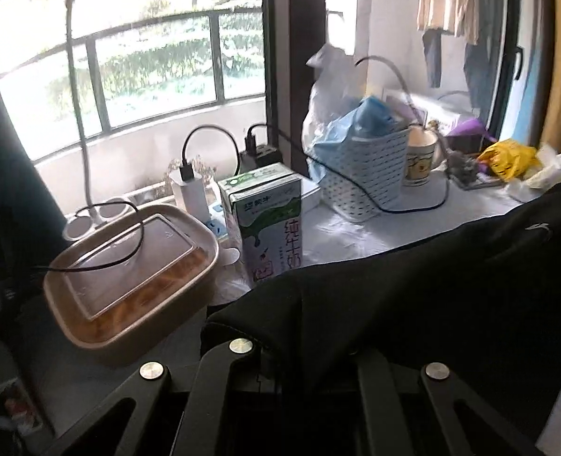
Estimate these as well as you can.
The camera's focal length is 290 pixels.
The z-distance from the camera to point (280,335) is 3.4 inches.
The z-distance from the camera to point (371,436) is 1.9 inches.
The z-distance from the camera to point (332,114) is 12.7 inches.
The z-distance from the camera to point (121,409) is 2.1 inches.
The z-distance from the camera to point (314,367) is 3.0 inches.
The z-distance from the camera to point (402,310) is 4.0 inches.
